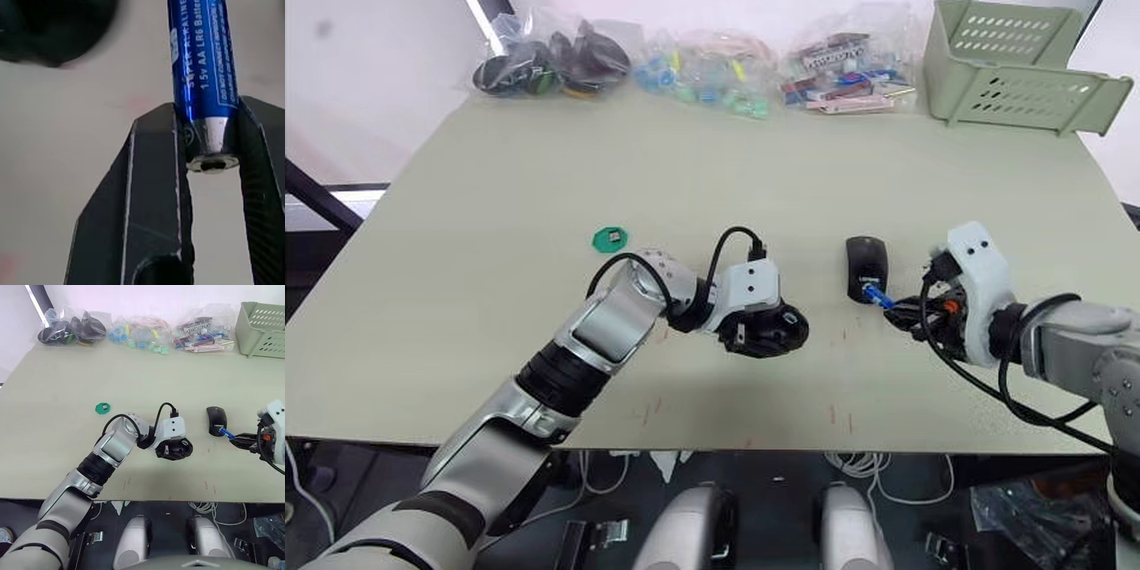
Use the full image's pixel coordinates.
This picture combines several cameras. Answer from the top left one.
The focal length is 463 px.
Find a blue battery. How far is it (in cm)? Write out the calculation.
Location: (200, 58)
Edge pixels: (172, 68), (232, 61)
Span in the image = sqrt((232 - 172)^2 + (68 - 61)^2) = 60 px
Actual span ≈ 1.3 cm
Depth = focal length * actual span / span in the image = 463 * 1.3 / 60 = 10.0 cm
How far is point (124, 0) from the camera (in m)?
0.196
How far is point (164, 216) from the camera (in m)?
0.062
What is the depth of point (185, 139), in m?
0.093
